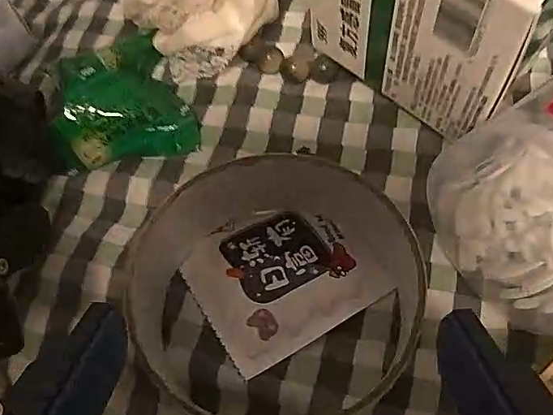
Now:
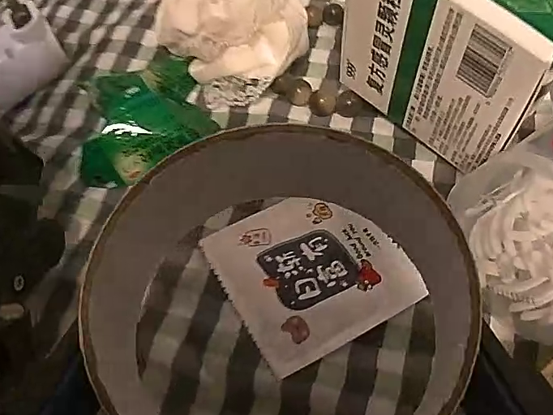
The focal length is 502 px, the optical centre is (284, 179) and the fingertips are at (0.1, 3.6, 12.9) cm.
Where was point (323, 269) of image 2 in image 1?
[292, 255]
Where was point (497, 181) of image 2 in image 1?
[484, 153]
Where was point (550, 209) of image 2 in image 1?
[547, 184]
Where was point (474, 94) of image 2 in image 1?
[454, 53]
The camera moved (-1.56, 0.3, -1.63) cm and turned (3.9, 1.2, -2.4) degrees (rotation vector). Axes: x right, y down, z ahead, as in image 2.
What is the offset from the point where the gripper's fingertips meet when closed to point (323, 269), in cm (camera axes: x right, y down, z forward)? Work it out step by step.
In image 1: (292, 255)
Lens distortion: small
Corrected for the turn = (292, 255) rotated by (-3.9, -1.2, 2.4) degrees = (278, 290)
Disparity in x = 278 - 323 = -45 px
Pixels from centre = 278 - 284 = -6 px
Depth = (focal length × move right - pixels from centre × move ahead) / disparity = (502 × (-1.56) - (-6) × (-1.63)) / (-45) = (-783.12 - 9.78) / (-45) = -792.9 / (-45) = 17.6 cm
Right of the camera = (x - centre x) × depth / focal length = (323 - 284) × 17.6 / 502 = 1.4 cm
Down from the camera = (y - centre y) × depth / focal length = (269 - 179) × 17.6 / 502 = 3.2 cm
From the fingertips = (right, down, depth) - fingertips = (1.4, 3.2, 17.6) - (0.1, 3.6, 12.9) = (1.3, -0.4, 4.7) cm
Between the fingers? no
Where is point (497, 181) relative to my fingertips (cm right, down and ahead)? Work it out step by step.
In image 1: (484, 153)
Lens distortion: too large to triangulate
Depth ≈ 15.8 cm
Right of the camera ≈ 7.2 cm
Down from the camera ≈ 0.1 cm
From the fingertips = (right, down, depth) - fingertips = (7.2, 0.1, 15.8) - (0.1, 3.6, 12.9) = (7.1, -3.5, 2.9) cm
Between the fingers? no
